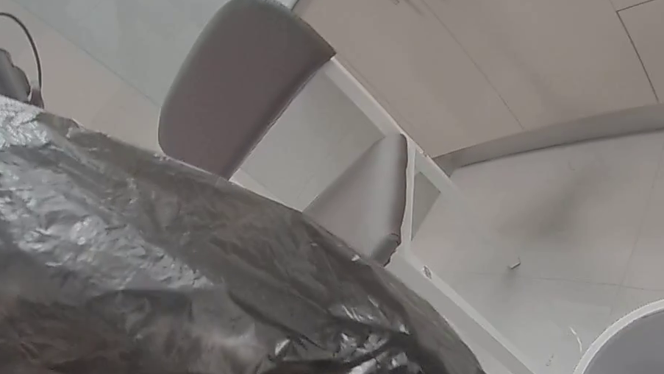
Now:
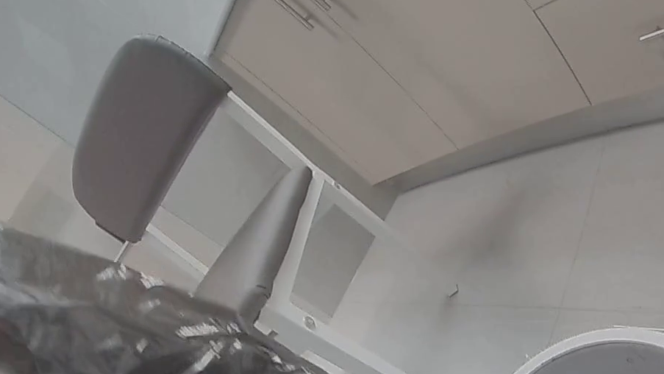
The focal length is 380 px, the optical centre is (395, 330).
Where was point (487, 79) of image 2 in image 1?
[563, 68]
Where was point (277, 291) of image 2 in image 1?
[404, 241]
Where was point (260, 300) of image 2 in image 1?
[392, 246]
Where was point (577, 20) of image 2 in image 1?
[656, 25]
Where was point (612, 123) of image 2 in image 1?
out of view
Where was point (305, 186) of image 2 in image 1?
[404, 152]
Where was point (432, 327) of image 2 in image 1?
[492, 296]
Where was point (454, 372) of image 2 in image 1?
[515, 338]
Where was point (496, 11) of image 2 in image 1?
[582, 7]
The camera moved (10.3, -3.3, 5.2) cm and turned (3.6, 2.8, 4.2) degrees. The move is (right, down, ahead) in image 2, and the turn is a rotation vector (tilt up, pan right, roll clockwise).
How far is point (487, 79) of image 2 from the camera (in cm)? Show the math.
Match in image 1: (563, 68)
Lens distortion: too large to triangulate
Depth ≈ 69.9 cm
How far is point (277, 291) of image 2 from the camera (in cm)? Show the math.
Match in image 1: (404, 241)
Lens distortion: small
With the camera's turn undone = (404, 241) rotated by (-3.6, -2.8, -4.2) degrees = (380, 266)
Parallax in x = 380 − 277 = 103 px
Pixels from centre = 380 − 395 = -15 px
Depth = (focal length × move right − pixels from centre × move ahead) / parallax = (380 × 10.3 − (-15) × 5.2) / 103 = (3914 − (-78)) / 103 = 3992 / 103 = 38.8 cm
